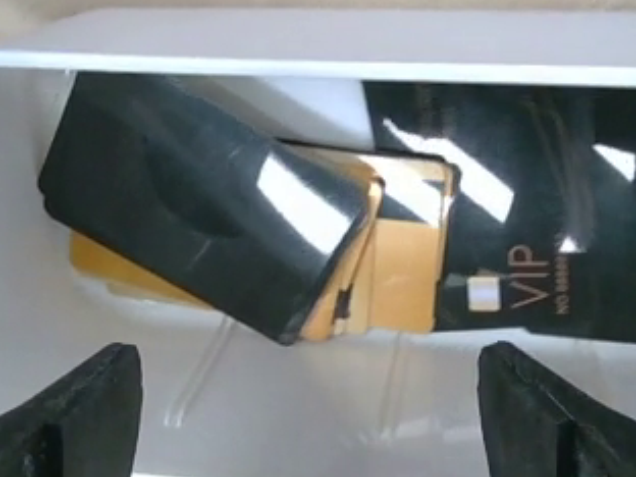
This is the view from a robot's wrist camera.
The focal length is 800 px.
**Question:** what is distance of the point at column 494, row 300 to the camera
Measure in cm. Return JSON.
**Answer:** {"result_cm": 23}

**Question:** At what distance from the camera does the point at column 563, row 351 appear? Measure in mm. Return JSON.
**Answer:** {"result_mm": 233}

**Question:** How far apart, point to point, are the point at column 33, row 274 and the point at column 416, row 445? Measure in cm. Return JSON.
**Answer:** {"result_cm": 12}

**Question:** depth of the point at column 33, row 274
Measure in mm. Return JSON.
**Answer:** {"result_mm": 237}

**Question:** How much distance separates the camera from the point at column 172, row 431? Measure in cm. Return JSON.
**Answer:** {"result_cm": 20}

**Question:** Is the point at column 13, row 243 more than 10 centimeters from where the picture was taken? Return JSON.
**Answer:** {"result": true}

